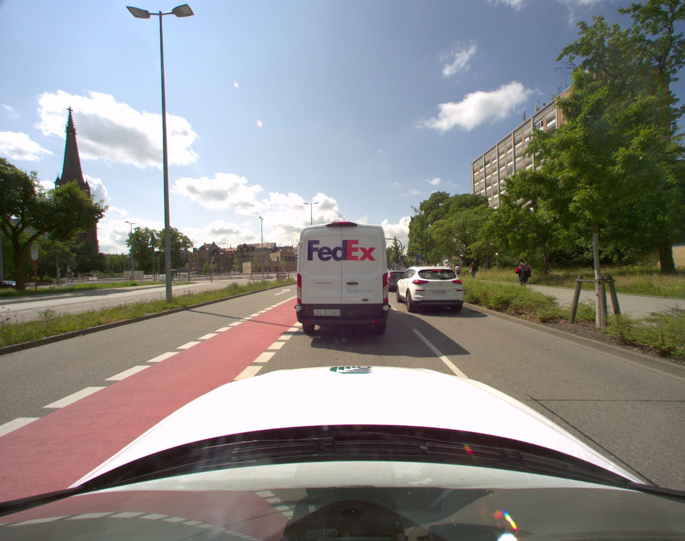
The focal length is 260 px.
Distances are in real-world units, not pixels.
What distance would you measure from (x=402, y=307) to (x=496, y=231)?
36.6ft

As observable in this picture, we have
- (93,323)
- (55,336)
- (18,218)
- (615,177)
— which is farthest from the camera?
(18,218)

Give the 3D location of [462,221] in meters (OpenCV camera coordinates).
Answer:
(13.45, -5.51, 29.93)

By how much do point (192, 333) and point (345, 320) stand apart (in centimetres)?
399

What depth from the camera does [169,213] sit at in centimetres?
1090

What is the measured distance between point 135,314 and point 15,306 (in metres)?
13.9

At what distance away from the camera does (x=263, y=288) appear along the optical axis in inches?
746

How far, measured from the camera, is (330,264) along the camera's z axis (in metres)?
5.44

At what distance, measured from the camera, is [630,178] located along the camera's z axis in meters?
5.31

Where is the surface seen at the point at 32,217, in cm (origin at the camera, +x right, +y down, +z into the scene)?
(-2639, -427, 2151)

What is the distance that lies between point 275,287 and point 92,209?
19.4 m

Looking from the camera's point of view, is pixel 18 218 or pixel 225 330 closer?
pixel 225 330

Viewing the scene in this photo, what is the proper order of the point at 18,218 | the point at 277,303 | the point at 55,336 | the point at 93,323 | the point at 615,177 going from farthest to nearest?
the point at 18,218
the point at 277,303
the point at 93,323
the point at 55,336
the point at 615,177

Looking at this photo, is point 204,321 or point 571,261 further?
point 571,261

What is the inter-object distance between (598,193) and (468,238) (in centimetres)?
2874

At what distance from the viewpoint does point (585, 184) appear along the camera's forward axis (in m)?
5.86

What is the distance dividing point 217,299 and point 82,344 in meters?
7.21

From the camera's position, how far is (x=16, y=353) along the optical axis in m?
4.81

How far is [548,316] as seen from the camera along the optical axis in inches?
263

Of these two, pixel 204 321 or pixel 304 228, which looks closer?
pixel 304 228

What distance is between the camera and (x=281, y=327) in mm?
6950

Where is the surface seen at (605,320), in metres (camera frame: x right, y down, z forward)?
(5.12, 1.01, 5.09)

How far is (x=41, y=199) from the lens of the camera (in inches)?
898
